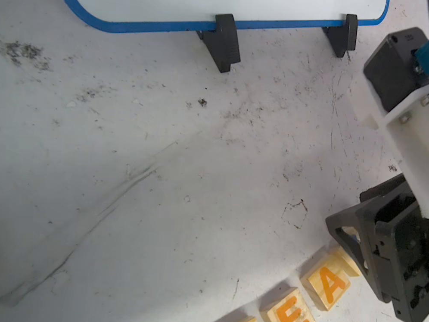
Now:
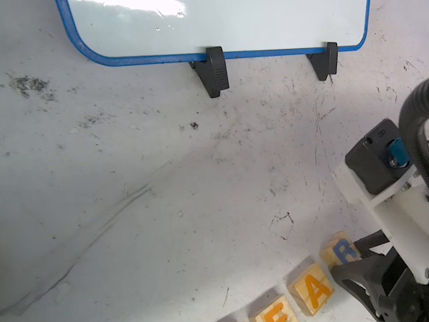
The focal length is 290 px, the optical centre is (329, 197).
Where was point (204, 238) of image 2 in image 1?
[213, 225]
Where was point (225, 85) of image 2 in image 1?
[236, 59]
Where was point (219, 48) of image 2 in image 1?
[230, 16]
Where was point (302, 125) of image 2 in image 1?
[317, 105]
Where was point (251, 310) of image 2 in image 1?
[262, 303]
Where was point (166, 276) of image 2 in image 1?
[172, 265]
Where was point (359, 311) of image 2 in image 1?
[374, 304]
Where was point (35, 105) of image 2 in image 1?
[28, 74]
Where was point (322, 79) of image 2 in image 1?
[339, 56]
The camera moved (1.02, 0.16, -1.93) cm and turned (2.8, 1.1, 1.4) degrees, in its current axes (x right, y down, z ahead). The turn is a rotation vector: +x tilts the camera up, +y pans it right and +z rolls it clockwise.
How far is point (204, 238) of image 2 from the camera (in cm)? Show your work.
Match in image 1: (213, 225)
Lens distortion: small
With the camera's turn undone = (213, 225) rotated by (-2.8, -1.1, -1.4) degrees = (207, 243)
Disparity in y = 243 − 238 = 5 px, too small to triangulate
Estimated depth ≈ 22.3 cm
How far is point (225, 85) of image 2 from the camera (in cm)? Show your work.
Match in image 1: (236, 59)
Lens distortion: small, but non-square pixels can throw off triangulation
Estimated depth ≈ 25.1 cm
